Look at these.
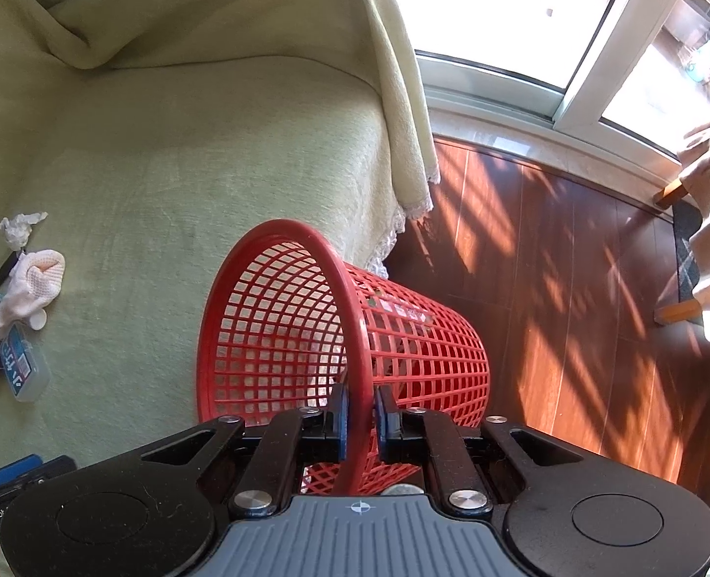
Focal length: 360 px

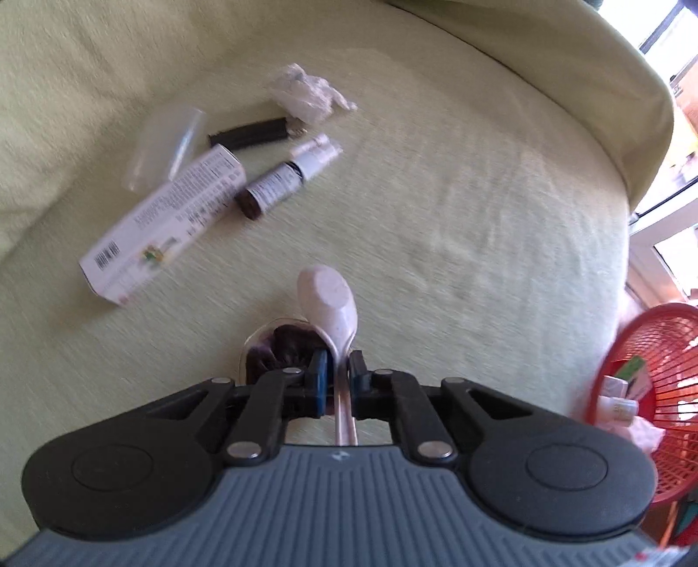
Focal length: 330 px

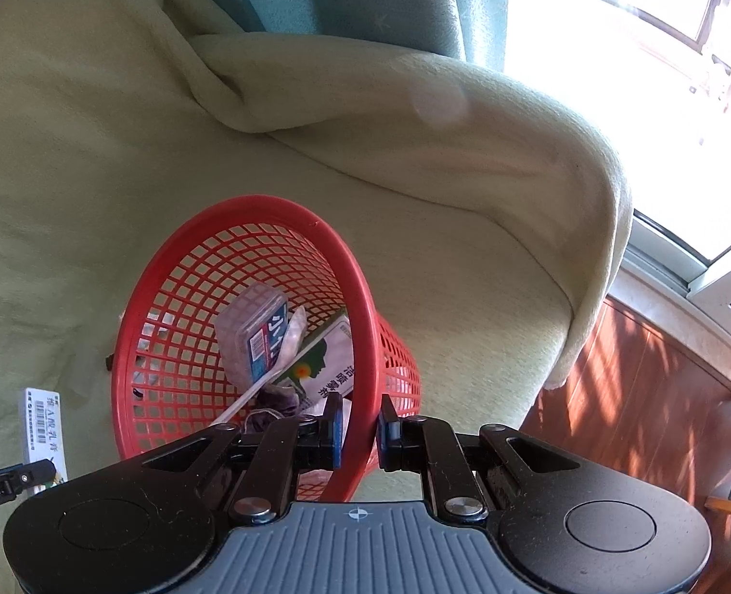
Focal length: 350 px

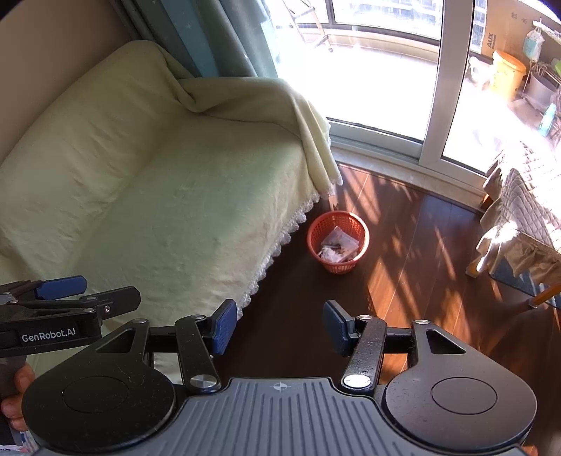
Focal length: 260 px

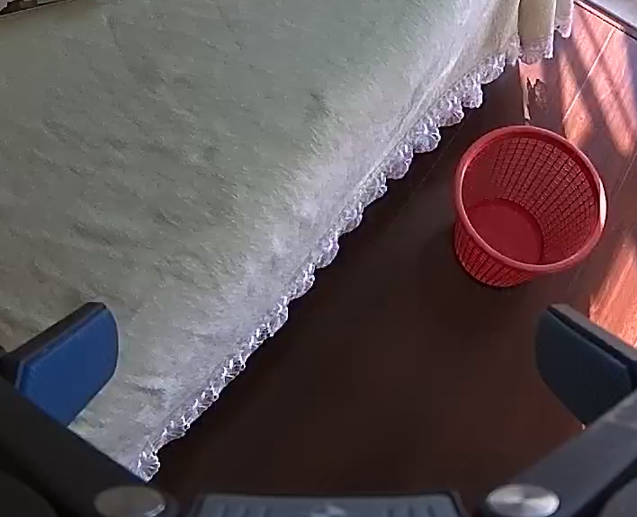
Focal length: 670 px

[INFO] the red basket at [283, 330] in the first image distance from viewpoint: 247 mm
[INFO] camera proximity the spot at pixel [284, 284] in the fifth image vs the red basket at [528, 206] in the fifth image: the spot at pixel [284, 284] in the fifth image
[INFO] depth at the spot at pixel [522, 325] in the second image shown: 251 mm
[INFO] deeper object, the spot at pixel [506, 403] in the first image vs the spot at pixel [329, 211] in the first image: the spot at pixel [506, 403] in the first image
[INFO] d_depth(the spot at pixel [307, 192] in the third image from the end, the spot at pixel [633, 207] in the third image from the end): 152 mm
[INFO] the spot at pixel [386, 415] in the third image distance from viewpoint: 104 mm
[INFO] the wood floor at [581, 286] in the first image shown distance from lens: 721 mm
